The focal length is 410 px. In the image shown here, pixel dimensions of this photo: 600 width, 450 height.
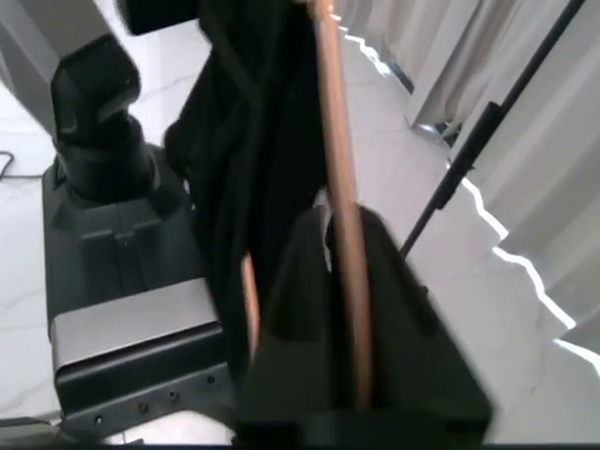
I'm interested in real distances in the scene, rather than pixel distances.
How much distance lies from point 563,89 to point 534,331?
2.835 feet

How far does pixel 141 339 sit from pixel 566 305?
5.202 feet

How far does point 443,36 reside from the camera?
1849 millimetres

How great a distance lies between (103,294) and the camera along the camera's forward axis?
378mm

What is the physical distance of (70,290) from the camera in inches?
14.80

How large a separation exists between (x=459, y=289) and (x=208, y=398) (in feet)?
4.253

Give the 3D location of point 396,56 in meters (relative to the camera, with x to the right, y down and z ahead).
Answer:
(0.573, -0.997, 2.374)

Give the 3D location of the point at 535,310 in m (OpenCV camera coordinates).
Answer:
(0.867, 0.315, 1.466)

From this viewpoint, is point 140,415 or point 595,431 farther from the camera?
point 595,431

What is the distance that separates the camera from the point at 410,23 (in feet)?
7.254

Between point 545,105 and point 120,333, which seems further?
point 545,105

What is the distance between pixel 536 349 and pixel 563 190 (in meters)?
0.568

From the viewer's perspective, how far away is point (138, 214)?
432mm

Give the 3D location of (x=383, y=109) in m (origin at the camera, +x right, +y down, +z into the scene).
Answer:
(0.447, -0.625, 2.168)

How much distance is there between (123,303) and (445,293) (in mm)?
1278

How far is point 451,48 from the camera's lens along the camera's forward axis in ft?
5.941

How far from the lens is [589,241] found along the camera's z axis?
1.374 m

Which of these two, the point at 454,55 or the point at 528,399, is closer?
the point at 528,399

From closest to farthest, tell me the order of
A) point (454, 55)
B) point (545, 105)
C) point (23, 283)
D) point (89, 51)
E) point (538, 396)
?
point (89, 51) → point (23, 283) → point (538, 396) → point (545, 105) → point (454, 55)

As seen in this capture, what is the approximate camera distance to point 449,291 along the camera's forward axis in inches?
56.99

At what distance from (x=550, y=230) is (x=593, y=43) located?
0.650 metres

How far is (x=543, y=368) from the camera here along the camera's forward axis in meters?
1.314

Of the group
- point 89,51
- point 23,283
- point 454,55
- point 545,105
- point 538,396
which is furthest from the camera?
point 454,55
